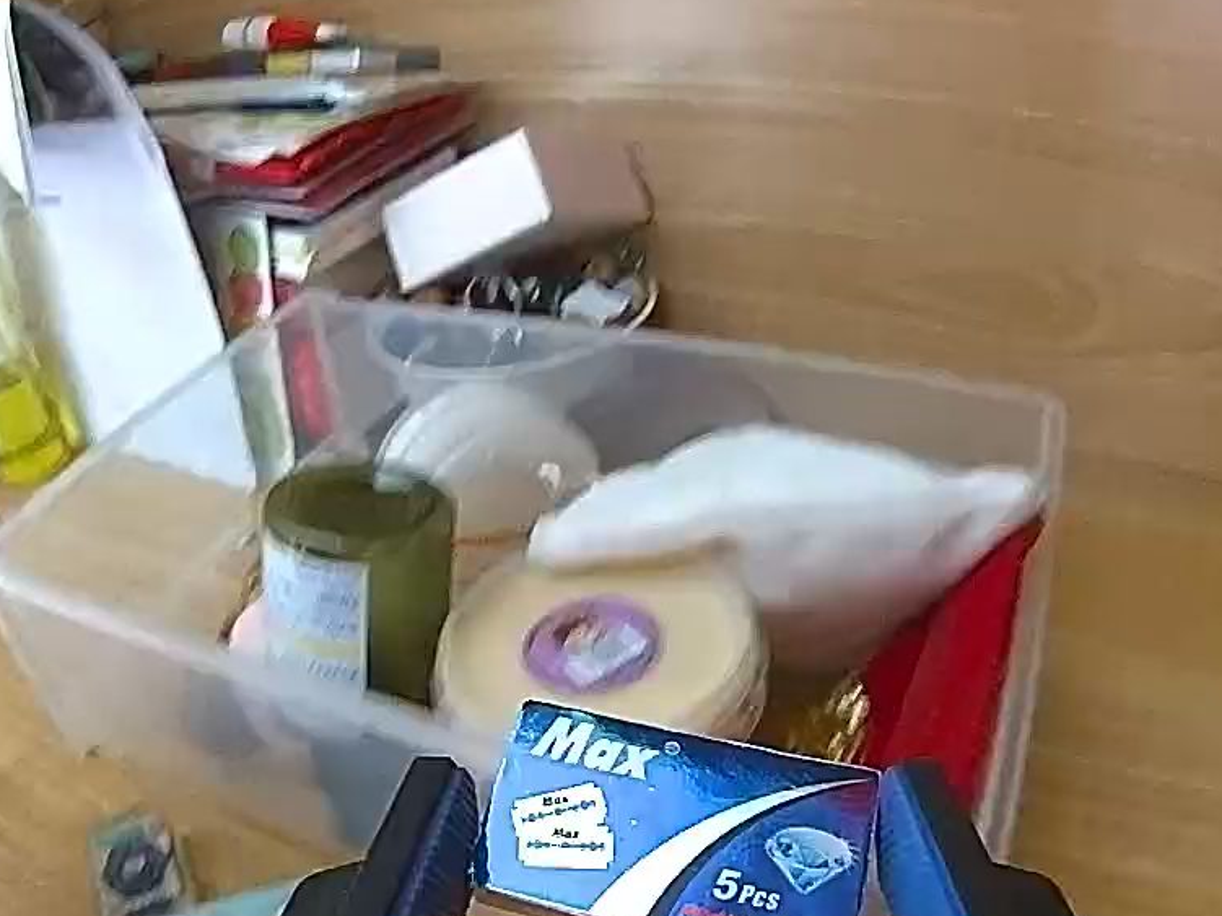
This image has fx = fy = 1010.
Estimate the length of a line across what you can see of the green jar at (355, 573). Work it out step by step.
Real size ~ 4.0 cm
Endpoints: (263, 553), (449, 594)
Size in the image = sqrt((449 - 263)**2 + (594 - 553)**2) = 190 px
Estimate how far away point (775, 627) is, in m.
0.224
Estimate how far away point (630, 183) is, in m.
0.372
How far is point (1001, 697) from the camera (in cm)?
18.0
